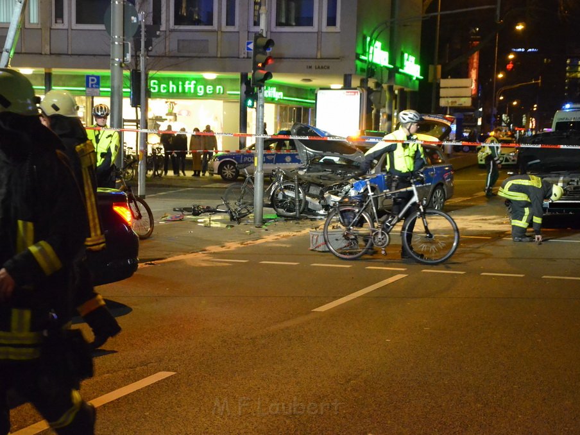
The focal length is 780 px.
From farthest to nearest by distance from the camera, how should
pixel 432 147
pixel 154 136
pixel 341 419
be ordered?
pixel 154 136 → pixel 432 147 → pixel 341 419

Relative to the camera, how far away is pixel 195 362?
572 centimetres

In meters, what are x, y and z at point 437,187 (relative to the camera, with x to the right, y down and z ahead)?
(3.15, -0.64, 16.84)

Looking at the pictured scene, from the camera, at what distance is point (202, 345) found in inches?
243

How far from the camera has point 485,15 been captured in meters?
51.8

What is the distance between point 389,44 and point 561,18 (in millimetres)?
7669

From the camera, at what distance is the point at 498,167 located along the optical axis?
67.8 ft

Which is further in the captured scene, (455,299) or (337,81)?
(337,81)

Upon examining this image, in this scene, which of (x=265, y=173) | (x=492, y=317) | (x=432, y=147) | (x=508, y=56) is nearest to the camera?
(x=492, y=317)

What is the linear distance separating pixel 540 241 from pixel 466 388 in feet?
24.7

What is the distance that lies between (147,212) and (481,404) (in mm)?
7921

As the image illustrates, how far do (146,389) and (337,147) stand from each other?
12902 mm

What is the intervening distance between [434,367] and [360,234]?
491 cm

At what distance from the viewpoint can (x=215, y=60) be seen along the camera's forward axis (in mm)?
31393

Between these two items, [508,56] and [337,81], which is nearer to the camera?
[337,81]

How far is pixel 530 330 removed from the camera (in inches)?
267

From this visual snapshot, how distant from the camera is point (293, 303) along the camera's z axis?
7.77 meters

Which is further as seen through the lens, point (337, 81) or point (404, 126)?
point (337, 81)

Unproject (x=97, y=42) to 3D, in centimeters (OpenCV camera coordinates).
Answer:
(-770, -698, 3122)

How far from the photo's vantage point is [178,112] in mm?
34081

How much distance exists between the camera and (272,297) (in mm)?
8069

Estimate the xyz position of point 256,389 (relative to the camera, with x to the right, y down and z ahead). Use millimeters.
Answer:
(-216, 1119, 5114)

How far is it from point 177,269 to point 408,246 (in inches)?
117
